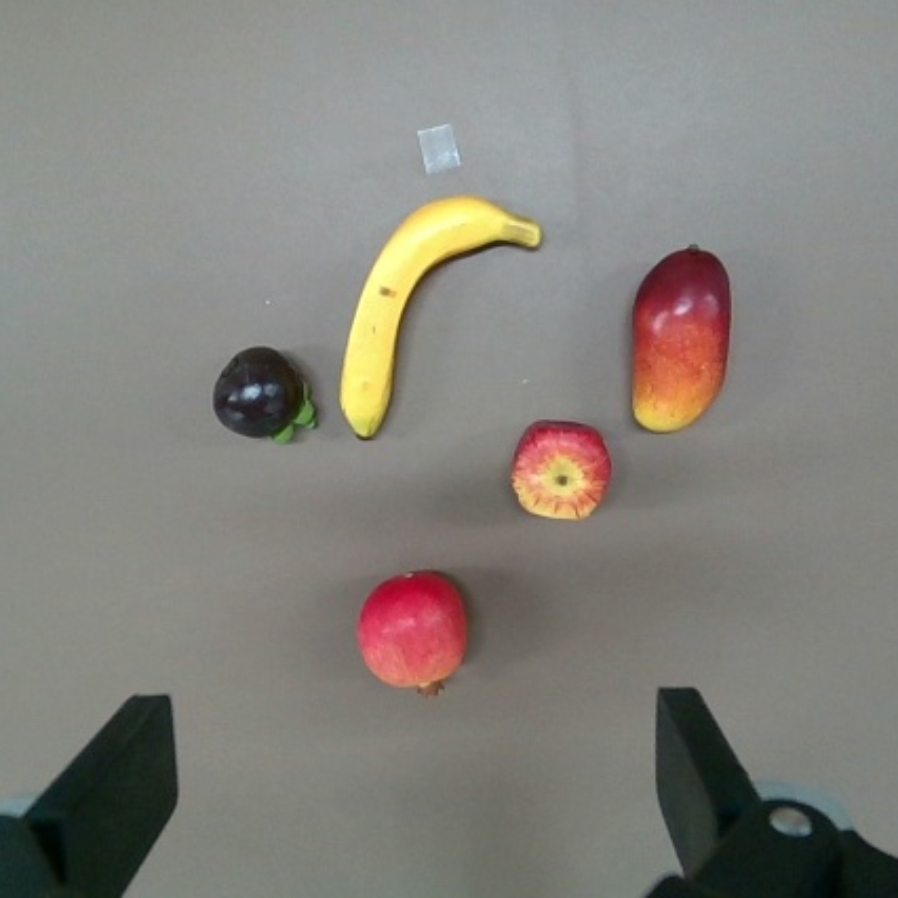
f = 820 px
In which direction and by how much should the end effector translate sideways to align with the pomegranate located at x=416, y=631? Answer in mm.
28 millimetres to the left.
Along the gripper's forward direction, how far do the fingertips have left to the pomegranate located at x=416, y=631? Answer in mm.
371 millimetres.
